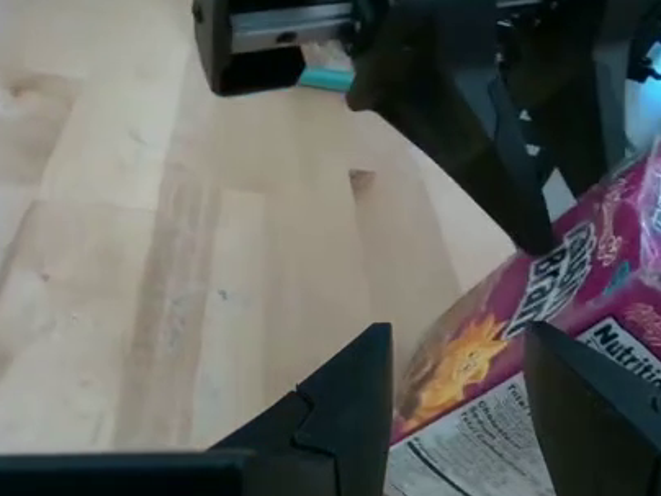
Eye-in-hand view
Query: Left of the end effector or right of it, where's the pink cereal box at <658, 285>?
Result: The answer is right.
